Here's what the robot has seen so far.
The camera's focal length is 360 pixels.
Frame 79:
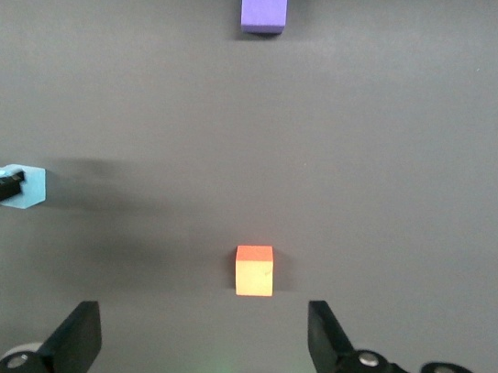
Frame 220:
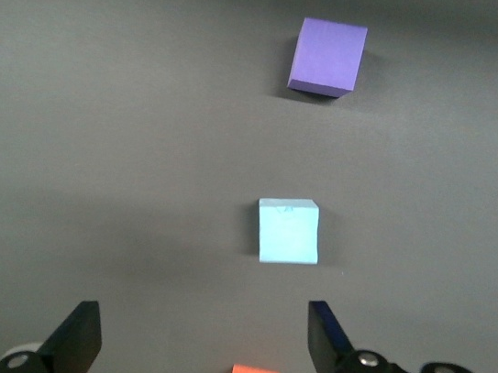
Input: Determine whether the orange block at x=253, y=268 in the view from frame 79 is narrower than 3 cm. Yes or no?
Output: No.
